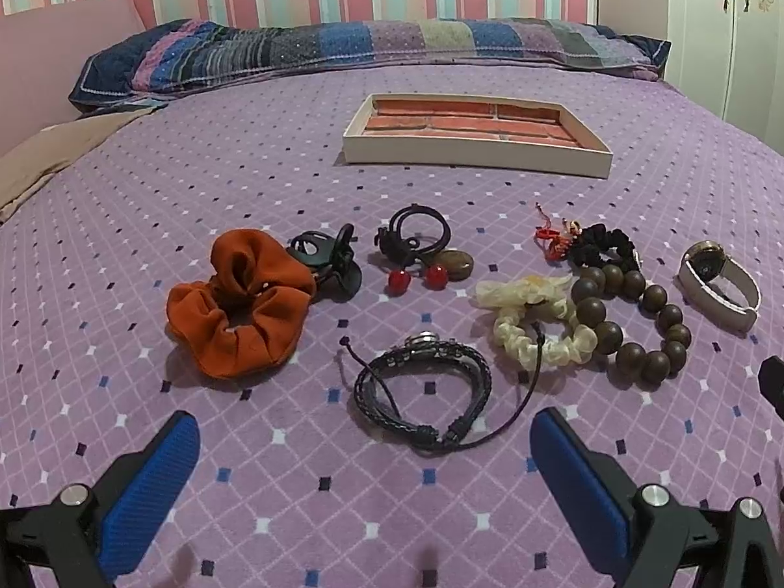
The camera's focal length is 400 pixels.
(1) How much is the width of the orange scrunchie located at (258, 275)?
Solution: 85 millimeters
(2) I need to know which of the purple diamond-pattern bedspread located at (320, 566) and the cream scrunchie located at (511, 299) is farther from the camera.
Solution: the cream scrunchie
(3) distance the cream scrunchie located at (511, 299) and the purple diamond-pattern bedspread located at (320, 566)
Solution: 179 millimeters
